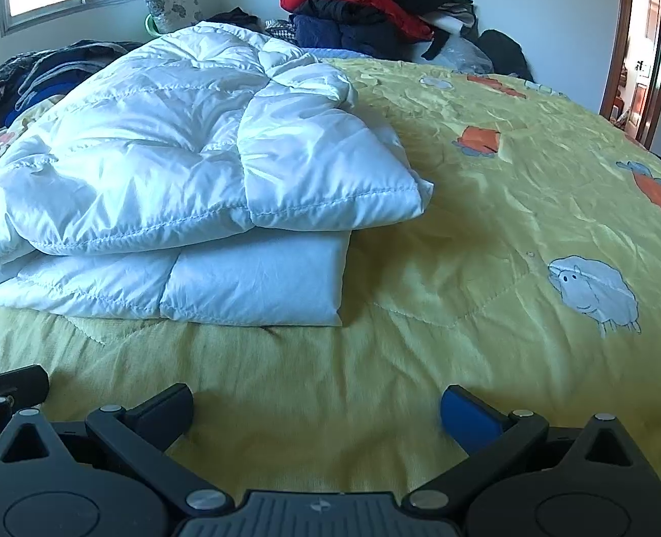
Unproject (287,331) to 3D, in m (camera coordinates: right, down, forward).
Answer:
(-0.020, 0.029, 0.172)

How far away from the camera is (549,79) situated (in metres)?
1.683

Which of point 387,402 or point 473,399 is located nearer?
point 473,399

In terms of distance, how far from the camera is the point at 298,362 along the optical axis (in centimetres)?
16.1

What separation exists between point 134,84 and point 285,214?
151 millimetres

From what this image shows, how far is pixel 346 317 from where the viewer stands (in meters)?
0.181

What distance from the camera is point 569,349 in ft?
0.556

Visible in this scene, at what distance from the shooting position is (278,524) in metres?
0.047

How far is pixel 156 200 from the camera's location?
14.0 centimetres

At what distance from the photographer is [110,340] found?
0.539ft

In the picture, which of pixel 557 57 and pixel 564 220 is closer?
pixel 564 220

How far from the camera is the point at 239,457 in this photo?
127mm

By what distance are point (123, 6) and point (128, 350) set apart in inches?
101.80

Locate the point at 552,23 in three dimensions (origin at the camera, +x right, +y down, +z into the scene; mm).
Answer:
(1207, -1367, 1472)

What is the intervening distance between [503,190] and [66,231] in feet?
1.028

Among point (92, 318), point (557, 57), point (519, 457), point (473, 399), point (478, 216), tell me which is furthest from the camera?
point (557, 57)

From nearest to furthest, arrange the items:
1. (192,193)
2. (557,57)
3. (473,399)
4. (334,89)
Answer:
1. (473,399)
2. (192,193)
3. (334,89)
4. (557,57)

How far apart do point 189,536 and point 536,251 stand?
25.7 centimetres

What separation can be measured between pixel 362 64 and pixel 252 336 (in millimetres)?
711

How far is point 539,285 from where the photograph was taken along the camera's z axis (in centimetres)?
20.7

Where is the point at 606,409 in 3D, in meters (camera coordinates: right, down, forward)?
(0.138, 0.066, 0.141)

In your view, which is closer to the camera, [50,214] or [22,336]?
[50,214]

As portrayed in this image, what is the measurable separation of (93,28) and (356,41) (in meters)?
1.600
